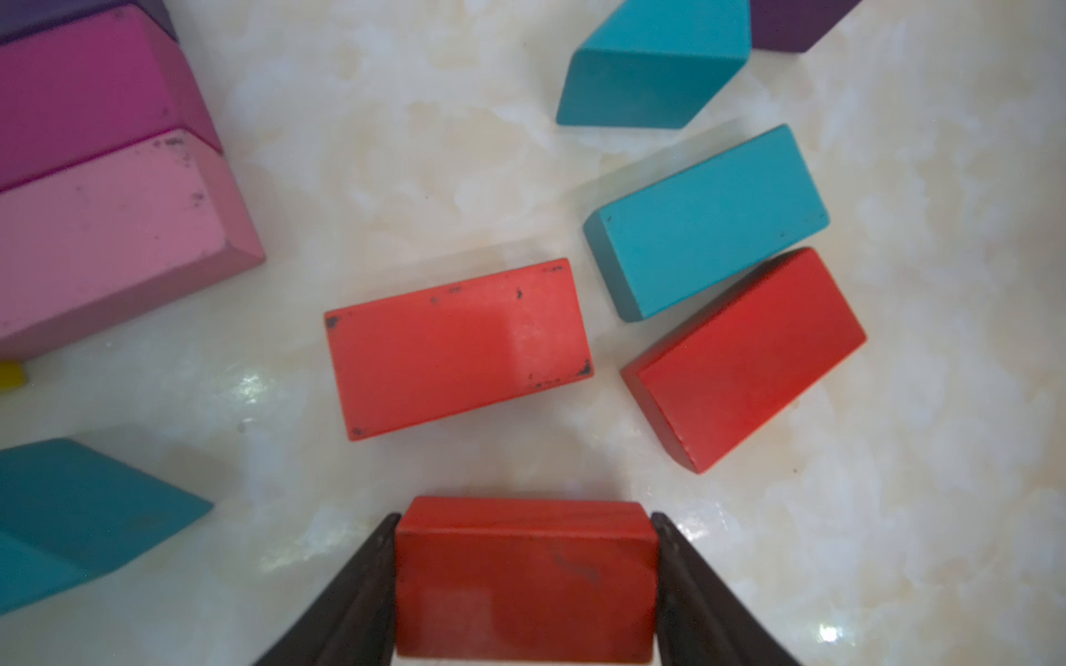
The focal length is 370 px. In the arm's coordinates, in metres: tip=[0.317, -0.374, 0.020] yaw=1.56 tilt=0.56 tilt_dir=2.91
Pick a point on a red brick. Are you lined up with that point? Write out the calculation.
Red brick: pixel (527, 589)
Spot straight below the gripper: (528, 535)
Error right in the image: about -0.003 m
Error up in the image: about -0.003 m
Image right, in the arm's axes = (cos(yaw), sin(yaw)) = (cos(1.56), sin(1.56)) = (0.011, 1.000)
Image up, in the arm's axes = (-sin(yaw), cos(yaw)) = (-1.000, 0.011)
Move = error right * image right + error up * image up = -0.003 * (0.011, 1.000) + (-0.003) * (-1.000, 0.011) = (0.003, -0.003) m
Target = tip + move = (0.317, -0.374) + (0.003, -0.003) = (0.320, -0.377) m
Length of the move = sqrt(0.003^2 + (-0.003)^2) = 0.004 m
Lined up (within 0.02 m)? 0.004 < 0.02, so yes
